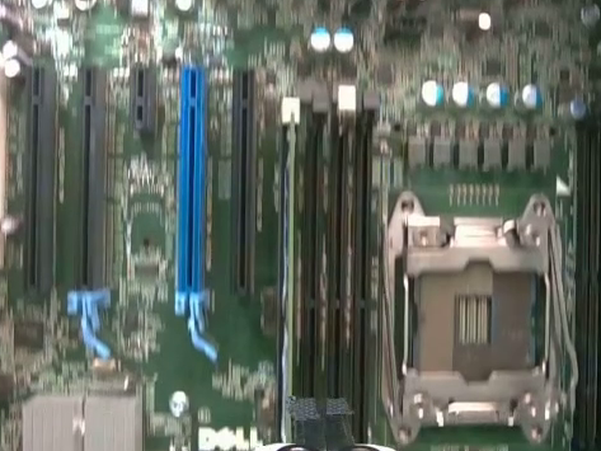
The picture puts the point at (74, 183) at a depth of 20 cm.
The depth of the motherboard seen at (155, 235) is 20 cm.
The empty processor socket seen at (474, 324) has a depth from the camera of 21 cm.
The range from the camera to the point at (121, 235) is 20 cm.
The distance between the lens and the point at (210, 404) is 20 cm.
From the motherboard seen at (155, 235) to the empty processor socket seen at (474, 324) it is 14 cm.
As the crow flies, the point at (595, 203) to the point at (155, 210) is 18 cm.
